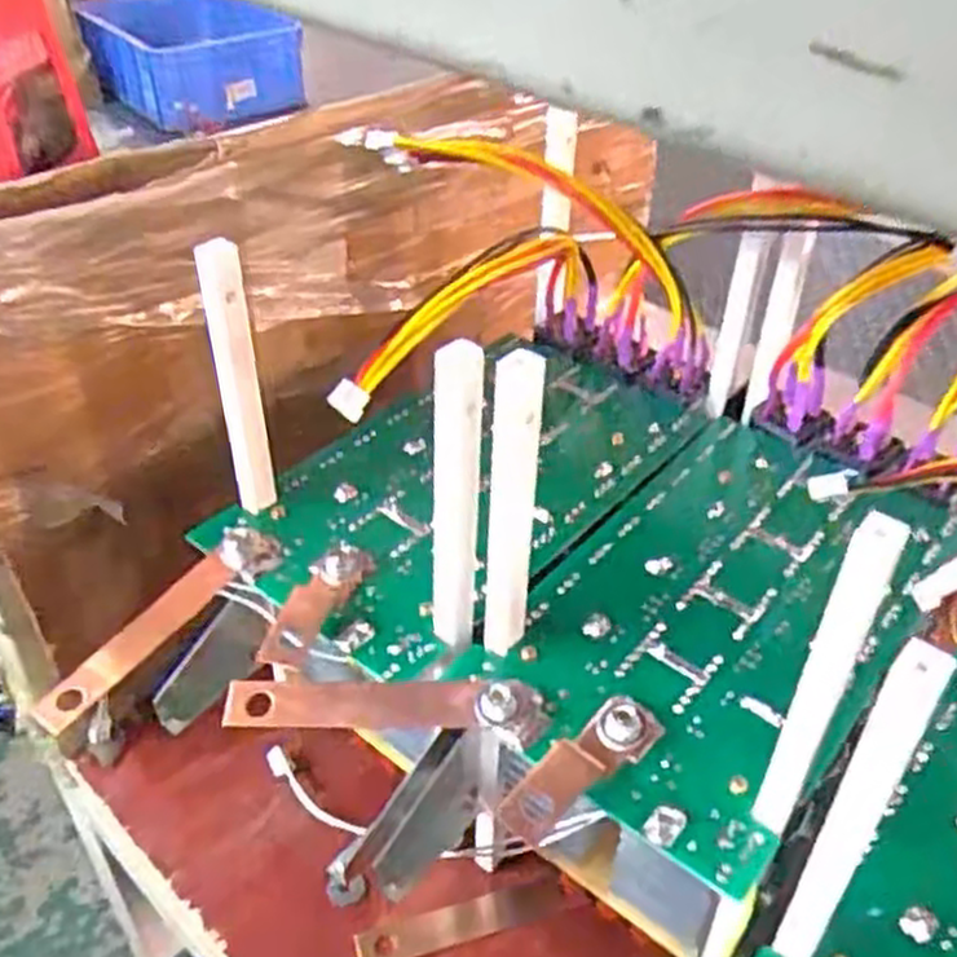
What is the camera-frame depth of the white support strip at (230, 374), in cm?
40.2
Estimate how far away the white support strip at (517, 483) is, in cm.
34.1
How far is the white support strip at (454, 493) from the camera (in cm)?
34.6
